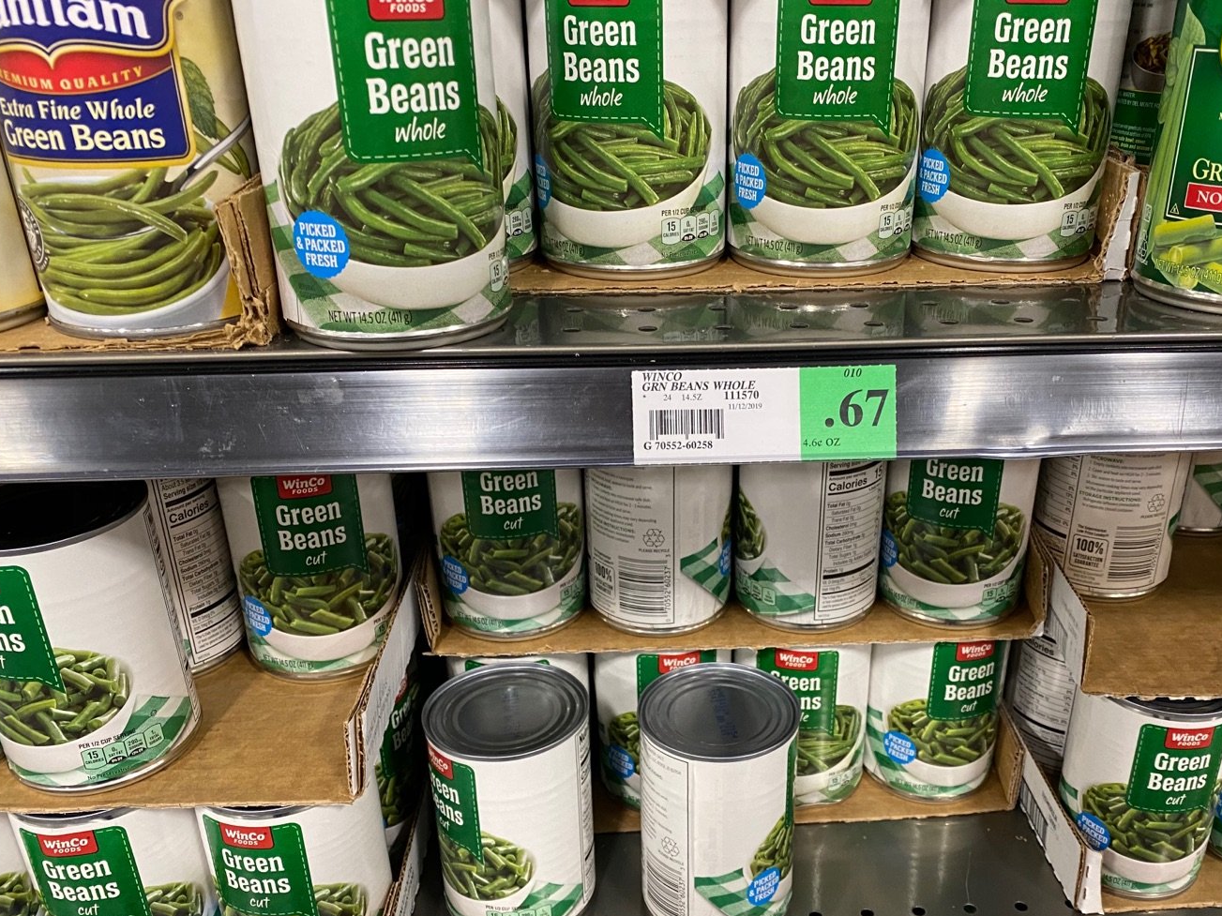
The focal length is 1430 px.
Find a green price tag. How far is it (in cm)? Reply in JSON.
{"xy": [847, 412], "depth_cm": 50.0}
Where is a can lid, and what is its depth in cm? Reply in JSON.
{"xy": [505, 712], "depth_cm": 65.8}
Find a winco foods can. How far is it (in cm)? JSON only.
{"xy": [716, 803], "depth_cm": 61.9}
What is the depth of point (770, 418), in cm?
50.1
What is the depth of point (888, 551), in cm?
69.2
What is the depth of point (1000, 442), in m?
0.50
